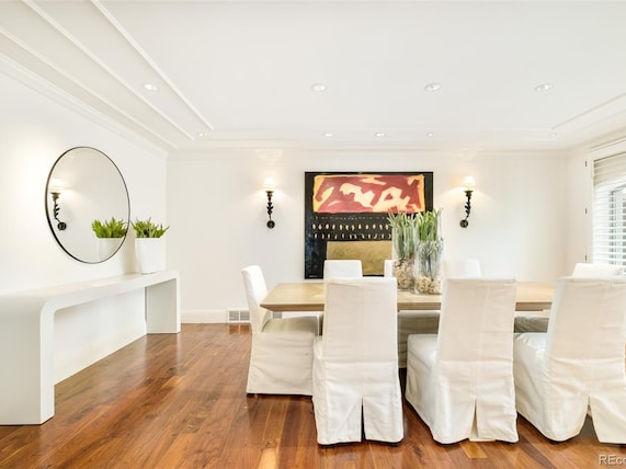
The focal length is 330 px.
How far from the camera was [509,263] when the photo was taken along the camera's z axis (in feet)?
15.3

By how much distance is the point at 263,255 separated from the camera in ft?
15.3

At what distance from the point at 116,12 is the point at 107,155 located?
193 cm

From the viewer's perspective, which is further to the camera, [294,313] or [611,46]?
[294,313]

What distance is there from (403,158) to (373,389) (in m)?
3.51

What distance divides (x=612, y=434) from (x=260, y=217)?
13.0 ft

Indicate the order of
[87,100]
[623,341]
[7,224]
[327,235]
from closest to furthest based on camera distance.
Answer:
[623,341], [7,224], [87,100], [327,235]

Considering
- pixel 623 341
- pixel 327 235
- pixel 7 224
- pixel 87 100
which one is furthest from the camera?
pixel 327 235

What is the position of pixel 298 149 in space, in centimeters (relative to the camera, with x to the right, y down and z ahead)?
(-19, -116, 457)

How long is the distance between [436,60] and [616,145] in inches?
121

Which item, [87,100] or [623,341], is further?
[87,100]

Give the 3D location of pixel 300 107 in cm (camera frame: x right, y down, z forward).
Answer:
(-11, -121, 320)

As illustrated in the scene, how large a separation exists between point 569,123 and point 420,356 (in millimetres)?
3180

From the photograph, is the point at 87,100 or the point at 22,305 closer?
the point at 22,305

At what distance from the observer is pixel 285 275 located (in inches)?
183

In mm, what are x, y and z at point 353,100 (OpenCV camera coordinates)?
(366, -1208, 3000)

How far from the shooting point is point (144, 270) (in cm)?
366

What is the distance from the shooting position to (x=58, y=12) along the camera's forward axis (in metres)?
1.85

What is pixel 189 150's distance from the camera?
4638mm

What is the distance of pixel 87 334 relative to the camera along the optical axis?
3.15m

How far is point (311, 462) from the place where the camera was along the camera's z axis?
69.6 inches

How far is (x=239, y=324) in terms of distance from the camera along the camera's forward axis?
15.1ft

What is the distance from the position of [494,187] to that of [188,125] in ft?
13.4
